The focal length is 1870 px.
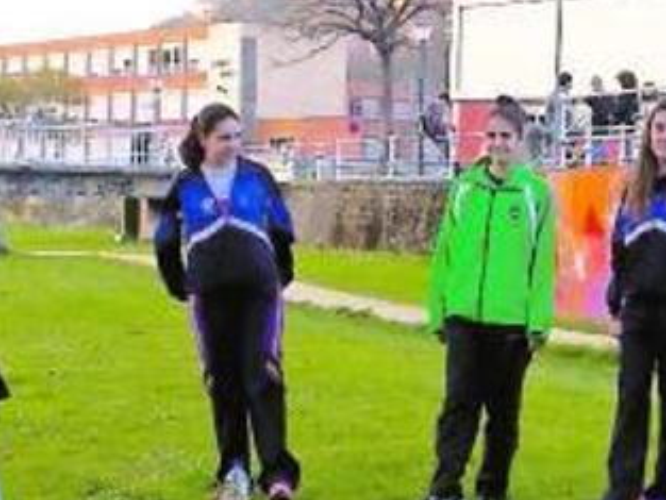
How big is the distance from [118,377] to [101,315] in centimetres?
637

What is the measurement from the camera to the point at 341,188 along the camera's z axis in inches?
1887

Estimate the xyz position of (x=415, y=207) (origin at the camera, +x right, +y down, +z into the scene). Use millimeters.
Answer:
(1944, -1000, 43948)

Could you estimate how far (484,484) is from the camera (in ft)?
30.9

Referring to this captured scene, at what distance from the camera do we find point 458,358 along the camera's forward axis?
9.01 metres

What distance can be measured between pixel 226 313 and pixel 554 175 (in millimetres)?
18982

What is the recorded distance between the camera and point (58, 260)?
3626cm

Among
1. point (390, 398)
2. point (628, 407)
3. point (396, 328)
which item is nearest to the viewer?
point (628, 407)

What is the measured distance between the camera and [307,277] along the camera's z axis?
107 feet

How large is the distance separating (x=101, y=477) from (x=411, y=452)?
1899 mm

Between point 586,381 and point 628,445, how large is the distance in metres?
8.24

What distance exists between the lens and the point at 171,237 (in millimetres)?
9429

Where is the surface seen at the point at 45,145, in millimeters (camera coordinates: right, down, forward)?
(-9127, -3309, 61702)

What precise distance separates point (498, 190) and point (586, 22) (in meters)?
69.5

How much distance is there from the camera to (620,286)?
8687 millimetres

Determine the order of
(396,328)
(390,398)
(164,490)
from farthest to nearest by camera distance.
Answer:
(396,328) → (390,398) → (164,490)

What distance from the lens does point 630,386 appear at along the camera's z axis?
865 cm

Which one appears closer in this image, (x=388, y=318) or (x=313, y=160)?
(x=388, y=318)

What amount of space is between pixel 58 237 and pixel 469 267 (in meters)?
46.1

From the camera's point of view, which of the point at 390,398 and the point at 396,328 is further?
the point at 396,328

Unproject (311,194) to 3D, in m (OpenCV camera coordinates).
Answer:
(-0.54, -1.45, 49.69)

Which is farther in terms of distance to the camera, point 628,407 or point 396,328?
point 396,328

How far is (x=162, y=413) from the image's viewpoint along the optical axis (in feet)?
45.5
